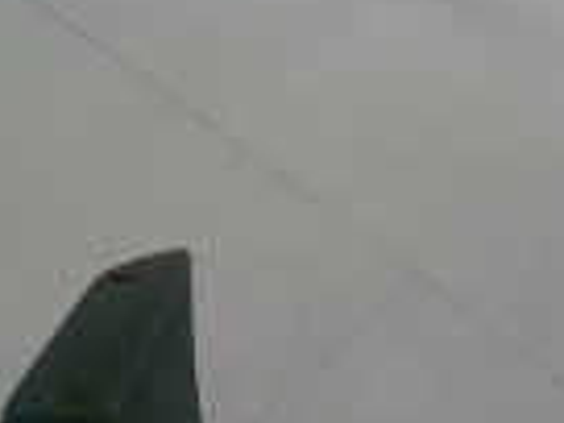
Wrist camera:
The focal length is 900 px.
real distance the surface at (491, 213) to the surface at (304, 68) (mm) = 64
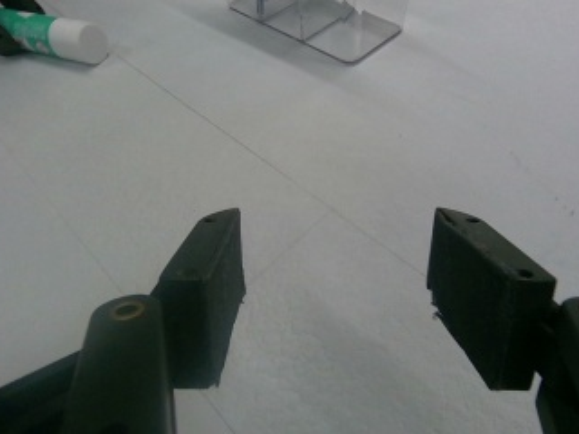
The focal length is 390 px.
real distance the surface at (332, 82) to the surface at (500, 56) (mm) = 108
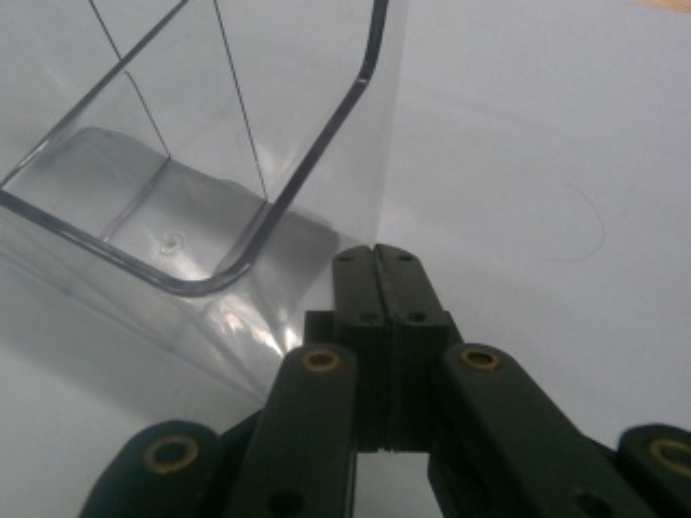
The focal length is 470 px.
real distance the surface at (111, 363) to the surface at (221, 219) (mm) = 58
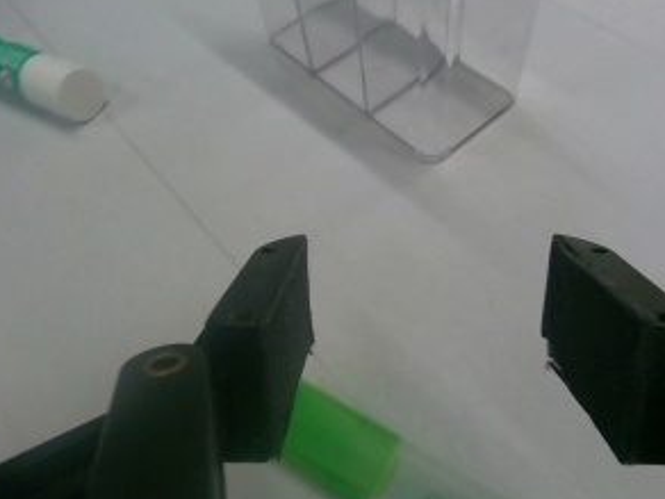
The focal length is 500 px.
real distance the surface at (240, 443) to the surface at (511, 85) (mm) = 189
